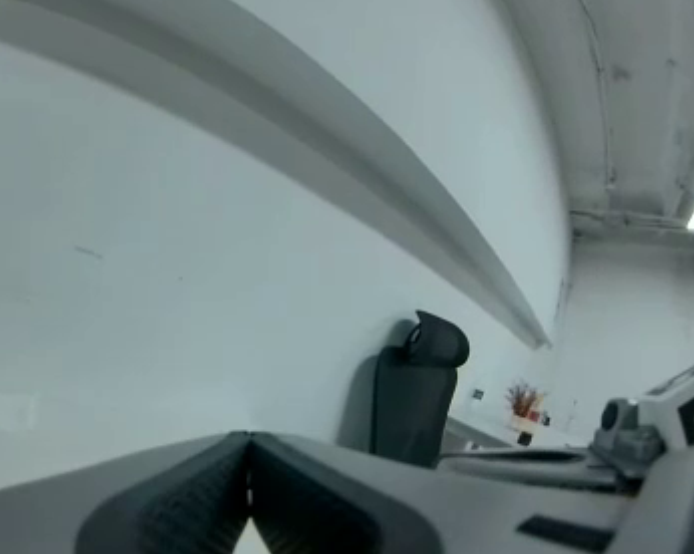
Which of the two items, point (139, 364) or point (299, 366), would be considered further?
point (299, 366)

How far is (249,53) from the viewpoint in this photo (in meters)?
0.45

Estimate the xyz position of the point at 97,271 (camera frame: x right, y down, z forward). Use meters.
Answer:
(-0.388, -0.011, 0.370)

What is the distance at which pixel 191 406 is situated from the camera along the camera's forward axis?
524mm

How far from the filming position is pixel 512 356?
2.47 m

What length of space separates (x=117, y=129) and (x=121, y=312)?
30.9 cm

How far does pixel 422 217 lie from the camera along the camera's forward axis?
104.3 cm

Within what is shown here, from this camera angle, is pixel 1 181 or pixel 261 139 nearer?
pixel 1 181

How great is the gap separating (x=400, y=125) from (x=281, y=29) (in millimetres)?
328

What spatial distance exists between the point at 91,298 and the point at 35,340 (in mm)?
118

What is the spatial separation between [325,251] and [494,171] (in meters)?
0.81

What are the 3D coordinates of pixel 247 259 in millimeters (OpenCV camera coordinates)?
(-195, -35, 580)

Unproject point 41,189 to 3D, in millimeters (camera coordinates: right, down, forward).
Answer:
(-436, -139, 289)

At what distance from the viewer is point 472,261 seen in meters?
1.44

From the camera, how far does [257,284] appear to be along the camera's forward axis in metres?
0.61

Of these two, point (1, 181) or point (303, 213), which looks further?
point (303, 213)

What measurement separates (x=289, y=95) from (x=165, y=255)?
411 millimetres

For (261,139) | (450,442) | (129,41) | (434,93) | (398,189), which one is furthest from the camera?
(450,442)

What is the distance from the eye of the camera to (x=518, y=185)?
1423mm

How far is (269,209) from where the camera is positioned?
60.2 centimetres

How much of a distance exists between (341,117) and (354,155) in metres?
0.15

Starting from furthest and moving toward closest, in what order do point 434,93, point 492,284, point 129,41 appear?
point 492,284 → point 434,93 → point 129,41

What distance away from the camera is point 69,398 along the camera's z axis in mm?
344
